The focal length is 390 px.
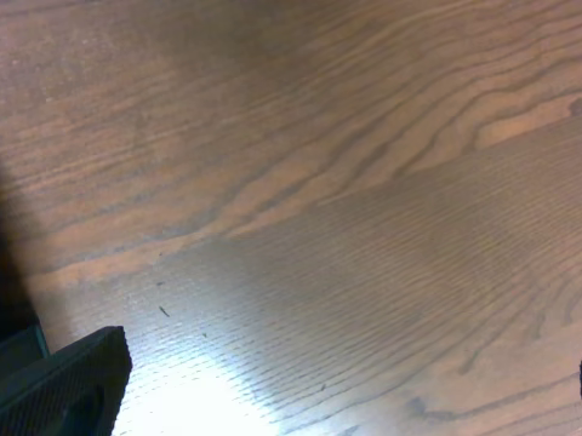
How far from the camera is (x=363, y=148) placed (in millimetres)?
315

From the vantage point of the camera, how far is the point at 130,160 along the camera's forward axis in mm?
293

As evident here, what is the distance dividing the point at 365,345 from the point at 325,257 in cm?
8.1

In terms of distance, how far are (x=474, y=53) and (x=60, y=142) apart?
335mm

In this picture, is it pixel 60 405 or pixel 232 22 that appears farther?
pixel 232 22

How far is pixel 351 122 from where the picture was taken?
31.4 cm

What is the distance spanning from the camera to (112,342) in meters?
0.088

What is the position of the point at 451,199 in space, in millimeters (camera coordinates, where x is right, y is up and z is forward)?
(137, 16, 327)

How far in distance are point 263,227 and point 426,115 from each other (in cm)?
16.3

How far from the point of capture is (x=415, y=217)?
323mm

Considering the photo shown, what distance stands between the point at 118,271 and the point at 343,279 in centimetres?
17.0

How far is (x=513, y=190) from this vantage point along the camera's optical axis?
33.5 centimetres

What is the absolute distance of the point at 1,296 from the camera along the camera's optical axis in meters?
0.284

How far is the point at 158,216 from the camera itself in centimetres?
29.6

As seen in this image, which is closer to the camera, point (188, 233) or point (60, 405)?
point (60, 405)

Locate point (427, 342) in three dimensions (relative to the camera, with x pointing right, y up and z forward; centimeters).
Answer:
(11.6, -10.6, 32.8)

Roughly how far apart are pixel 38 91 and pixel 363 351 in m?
0.311

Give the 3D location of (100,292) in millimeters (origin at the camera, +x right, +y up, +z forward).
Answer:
(-138, -54, 292)

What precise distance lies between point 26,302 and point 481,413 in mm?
377

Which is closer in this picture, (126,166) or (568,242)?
(126,166)

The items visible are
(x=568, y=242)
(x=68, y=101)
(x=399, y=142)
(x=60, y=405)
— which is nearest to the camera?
(x=60, y=405)

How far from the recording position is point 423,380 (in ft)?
1.077

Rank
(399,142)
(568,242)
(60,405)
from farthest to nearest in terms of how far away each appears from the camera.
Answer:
(568,242) > (399,142) > (60,405)
